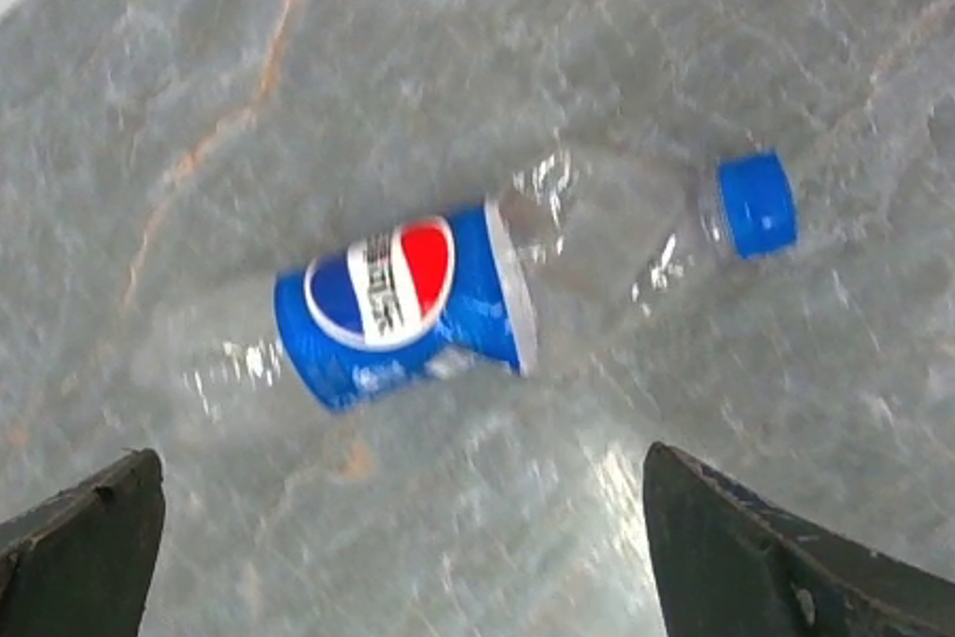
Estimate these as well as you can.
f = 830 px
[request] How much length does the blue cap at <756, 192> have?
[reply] 2.8 cm.
